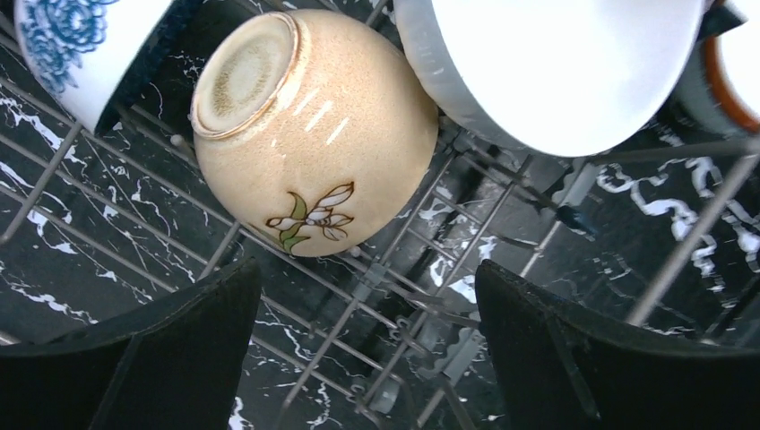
Determine the left-right offset of the tan bowl at pixel (x=315, y=114) from the fingertips.

left 18 mm

left or right of the jaws: the patterned bowl at pixel (x=96, y=42)
A) left
B) right

A

What distance along the pointing axis separates the jaws from the dish rack at pixel (x=378, y=387)?

6 mm

How far apart sideways are the gripper tips and the dish rack at pixel (x=378, y=387), and in what direction?

right 7 mm

How far does the arm still need to advance before the fingertips are even with the tan bowl at pixel (x=315, y=114)?
A) 63 mm
B) 195 mm
C) 111 mm
D) 36 mm

D

